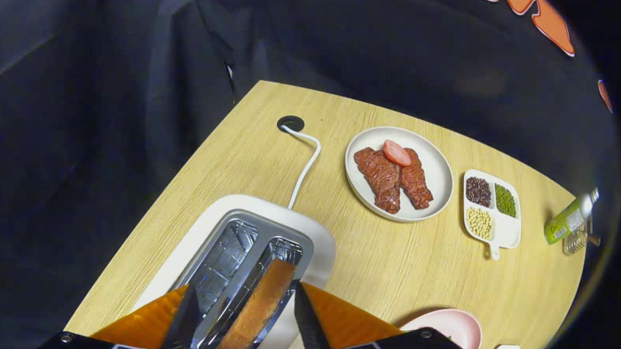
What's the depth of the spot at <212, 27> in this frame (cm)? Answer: approximately 67.5 centimetres
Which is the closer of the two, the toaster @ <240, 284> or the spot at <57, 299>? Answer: the toaster @ <240, 284>
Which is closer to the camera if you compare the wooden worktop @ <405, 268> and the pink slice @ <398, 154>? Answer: the wooden worktop
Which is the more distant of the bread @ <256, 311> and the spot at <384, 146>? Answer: the spot at <384, 146>
